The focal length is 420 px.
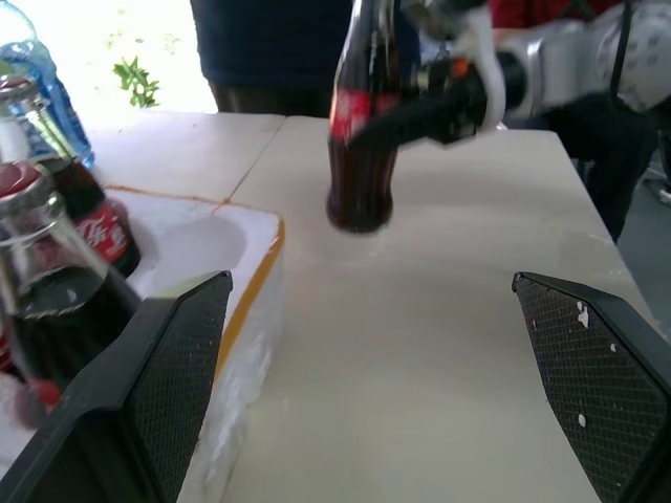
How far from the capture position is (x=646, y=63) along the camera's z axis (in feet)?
0.89

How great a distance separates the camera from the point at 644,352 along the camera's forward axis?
6.3 cm

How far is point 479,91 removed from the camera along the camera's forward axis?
260mm

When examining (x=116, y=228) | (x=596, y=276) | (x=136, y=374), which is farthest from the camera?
(x=596, y=276)

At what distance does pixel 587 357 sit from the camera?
74 millimetres

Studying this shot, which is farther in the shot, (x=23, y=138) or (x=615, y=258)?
(x=615, y=258)

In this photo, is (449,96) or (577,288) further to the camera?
(449,96)

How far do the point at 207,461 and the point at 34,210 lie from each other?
0.445 ft

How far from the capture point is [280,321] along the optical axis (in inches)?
11.40

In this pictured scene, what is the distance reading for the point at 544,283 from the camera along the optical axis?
0.09m

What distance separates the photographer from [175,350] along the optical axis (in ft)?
0.23

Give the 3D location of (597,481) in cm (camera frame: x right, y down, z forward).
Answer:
(4.5, 4.0, 7.1)

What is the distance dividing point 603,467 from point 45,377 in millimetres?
179

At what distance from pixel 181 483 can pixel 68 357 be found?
109mm

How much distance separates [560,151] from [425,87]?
0.38 m

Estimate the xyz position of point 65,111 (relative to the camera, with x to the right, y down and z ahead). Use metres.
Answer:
(-0.316, -0.166, 0.483)

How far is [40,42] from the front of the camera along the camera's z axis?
1.488 feet

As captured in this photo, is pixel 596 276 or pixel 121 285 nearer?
pixel 121 285

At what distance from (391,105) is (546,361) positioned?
22.3cm

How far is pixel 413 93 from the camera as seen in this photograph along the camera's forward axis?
0.929ft

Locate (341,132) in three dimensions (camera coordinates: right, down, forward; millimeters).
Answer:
(5, -83, 288)

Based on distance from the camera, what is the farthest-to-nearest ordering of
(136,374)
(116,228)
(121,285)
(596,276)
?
(596,276) > (116,228) > (121,285) > (136,374)

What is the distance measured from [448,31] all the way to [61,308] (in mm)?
269
